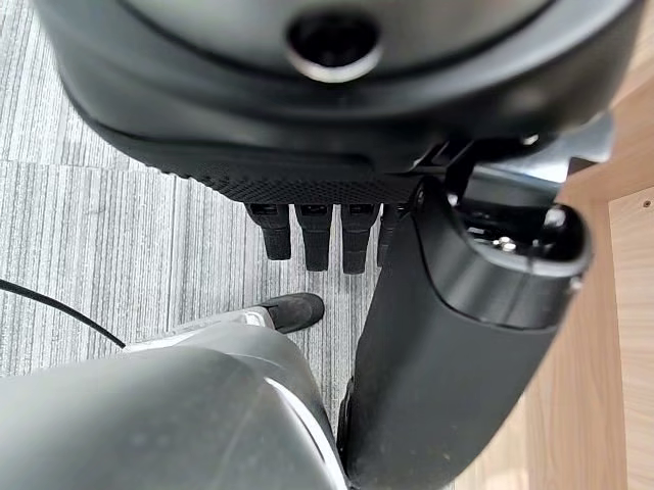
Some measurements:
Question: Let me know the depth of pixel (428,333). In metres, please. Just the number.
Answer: 0.062

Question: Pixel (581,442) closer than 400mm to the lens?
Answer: no

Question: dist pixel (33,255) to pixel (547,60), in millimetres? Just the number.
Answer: 709

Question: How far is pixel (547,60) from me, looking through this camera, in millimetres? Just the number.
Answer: 43

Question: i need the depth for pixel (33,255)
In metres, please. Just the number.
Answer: 0.507

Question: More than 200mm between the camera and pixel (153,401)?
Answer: no

